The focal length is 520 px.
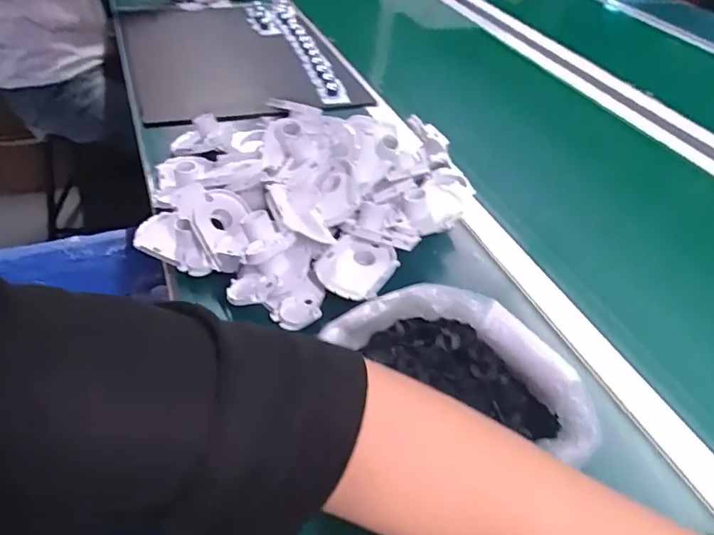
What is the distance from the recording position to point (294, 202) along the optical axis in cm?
53.1

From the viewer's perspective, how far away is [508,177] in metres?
1.688

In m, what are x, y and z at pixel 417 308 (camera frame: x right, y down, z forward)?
(0.048, 0.032, 0.409)

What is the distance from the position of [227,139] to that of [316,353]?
1.610 feet

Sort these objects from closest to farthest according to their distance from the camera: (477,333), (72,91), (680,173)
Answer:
(477,333) → (72,91) → (680,173)

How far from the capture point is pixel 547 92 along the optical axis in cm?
135.0

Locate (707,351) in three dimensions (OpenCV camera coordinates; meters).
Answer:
(1.013, 0.243, 1.504)

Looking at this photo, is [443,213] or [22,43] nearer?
[443,213]

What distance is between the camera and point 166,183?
64.0 centimetres

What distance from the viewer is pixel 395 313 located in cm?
41.0

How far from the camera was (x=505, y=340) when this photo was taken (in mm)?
400

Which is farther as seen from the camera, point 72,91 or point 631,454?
point 72,91

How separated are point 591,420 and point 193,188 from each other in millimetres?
414

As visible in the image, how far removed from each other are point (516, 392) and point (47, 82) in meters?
1.133

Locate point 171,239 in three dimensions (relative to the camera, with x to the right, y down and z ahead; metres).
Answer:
(-0.196, -0.030, 0.550)

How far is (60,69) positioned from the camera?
109.1 centimetres

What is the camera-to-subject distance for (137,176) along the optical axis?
1.455 meters

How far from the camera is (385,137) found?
66.7cm

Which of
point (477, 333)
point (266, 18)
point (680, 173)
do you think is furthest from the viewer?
point (680, 173)

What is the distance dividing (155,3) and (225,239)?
2.518ft

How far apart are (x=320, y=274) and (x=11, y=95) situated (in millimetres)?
1038

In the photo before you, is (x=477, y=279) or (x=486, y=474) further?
(x=477, y=279)

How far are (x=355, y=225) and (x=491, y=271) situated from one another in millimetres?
162
